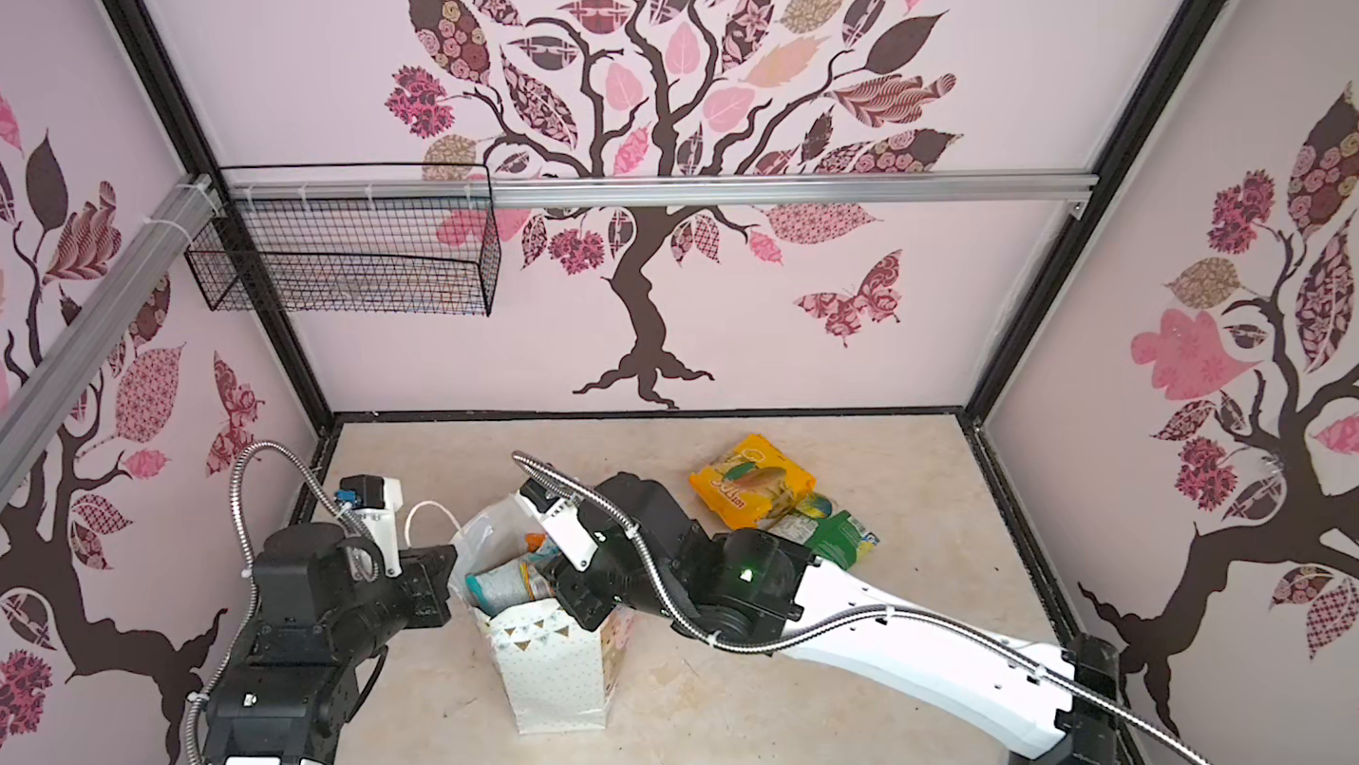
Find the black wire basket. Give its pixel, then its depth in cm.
(424, 238), 96.4 cm
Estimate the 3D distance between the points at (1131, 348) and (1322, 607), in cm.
38.5
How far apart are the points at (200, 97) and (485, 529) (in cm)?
64.3
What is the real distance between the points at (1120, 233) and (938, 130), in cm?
29.6
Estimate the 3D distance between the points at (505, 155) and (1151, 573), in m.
0.970
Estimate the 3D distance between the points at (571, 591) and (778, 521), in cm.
53.9
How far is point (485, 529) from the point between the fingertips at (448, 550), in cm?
9.3
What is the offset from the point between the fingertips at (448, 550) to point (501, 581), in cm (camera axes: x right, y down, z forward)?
4.1, 4.3, 7.9
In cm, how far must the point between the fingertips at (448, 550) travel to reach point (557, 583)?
17.3
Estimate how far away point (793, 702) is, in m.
0.908
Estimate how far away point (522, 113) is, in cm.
87.8
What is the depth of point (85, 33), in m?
0.732
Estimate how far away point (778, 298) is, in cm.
111.5
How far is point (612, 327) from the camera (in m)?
1.146
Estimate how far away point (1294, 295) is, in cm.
69.3
